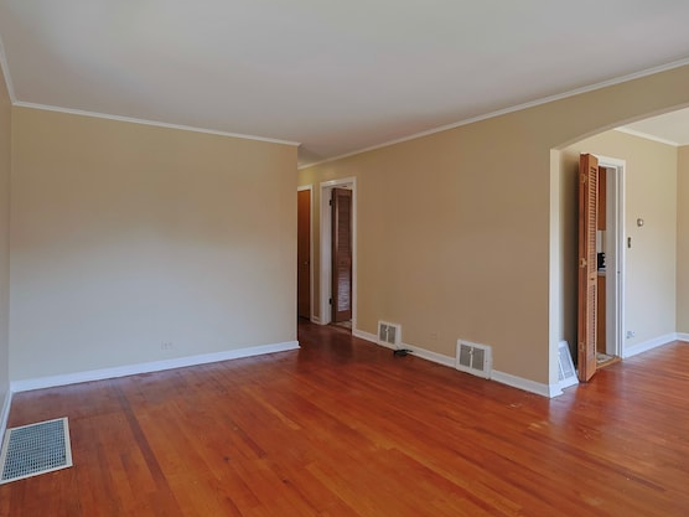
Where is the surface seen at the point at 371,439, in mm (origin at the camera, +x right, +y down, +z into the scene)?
(173, 1184, 2865)

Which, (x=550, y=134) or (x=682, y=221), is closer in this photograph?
(x=550, y=134)

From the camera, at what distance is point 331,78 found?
3.12 metres

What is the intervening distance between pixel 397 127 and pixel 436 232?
117 centimetres

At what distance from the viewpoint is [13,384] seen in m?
3.67

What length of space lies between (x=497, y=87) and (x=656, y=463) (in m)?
2.68

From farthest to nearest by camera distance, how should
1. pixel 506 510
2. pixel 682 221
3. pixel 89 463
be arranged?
1. pixel 682 221
2. pixel 89 463
3. pixel 506 510

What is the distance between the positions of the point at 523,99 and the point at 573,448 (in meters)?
2.64

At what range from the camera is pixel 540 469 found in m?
2.50

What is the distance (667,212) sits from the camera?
5422 mm

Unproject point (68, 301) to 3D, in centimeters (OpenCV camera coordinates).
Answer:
(-249, 39, 390)

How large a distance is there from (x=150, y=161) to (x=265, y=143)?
128 cm

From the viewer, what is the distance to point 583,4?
7.14 ft

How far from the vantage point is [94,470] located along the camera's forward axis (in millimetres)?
2466

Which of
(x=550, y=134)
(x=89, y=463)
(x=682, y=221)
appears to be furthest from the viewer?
(x=682, y=221)

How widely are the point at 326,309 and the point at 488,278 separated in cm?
311

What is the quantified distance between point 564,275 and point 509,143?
1.34 metres

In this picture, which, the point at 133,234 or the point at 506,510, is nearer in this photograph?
the point at 506,510

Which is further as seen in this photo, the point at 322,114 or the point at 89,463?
the point at 322,114

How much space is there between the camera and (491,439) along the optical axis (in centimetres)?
287

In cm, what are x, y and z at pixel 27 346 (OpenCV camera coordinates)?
(-274, 76, 374)

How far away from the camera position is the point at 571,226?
414 centimetres

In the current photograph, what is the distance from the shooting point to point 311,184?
6773 mm
